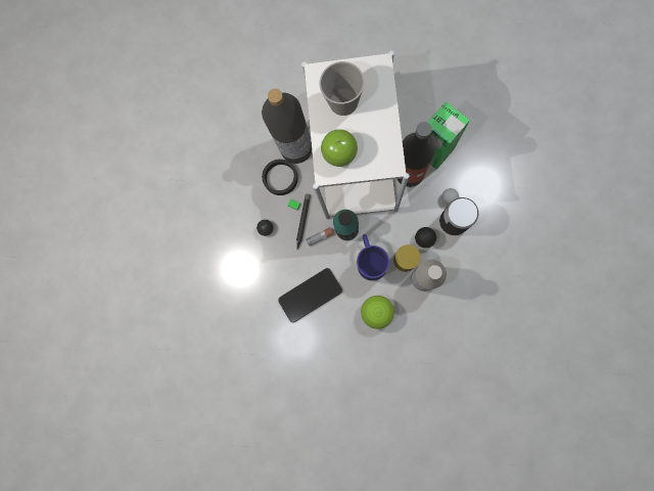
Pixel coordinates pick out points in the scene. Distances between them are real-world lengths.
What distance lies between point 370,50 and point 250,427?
1029 millimetres

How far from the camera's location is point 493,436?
113.7 cm

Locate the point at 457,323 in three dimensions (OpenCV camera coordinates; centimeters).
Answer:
(32.1, 19.3, 117.9)

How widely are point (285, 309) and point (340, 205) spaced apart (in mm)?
301

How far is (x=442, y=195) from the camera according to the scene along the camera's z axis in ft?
3.919

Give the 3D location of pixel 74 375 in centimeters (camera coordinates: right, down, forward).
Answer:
(-65.4, 33.7, 123.7)

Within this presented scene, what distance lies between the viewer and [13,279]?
128.6 centimetres

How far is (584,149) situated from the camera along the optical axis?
1212mm

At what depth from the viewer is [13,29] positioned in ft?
4.563

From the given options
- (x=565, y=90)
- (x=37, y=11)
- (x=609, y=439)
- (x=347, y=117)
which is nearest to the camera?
(x=347, y=117)

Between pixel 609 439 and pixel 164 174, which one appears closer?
pixel 609 439

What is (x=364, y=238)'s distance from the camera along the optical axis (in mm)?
1134

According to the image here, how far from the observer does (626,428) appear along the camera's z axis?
111.6 centimetres

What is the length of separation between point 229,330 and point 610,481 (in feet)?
3.174

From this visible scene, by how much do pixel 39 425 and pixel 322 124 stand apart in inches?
41.26

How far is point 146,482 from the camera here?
3.889 ft

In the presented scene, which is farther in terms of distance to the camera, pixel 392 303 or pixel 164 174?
pixel 164 174
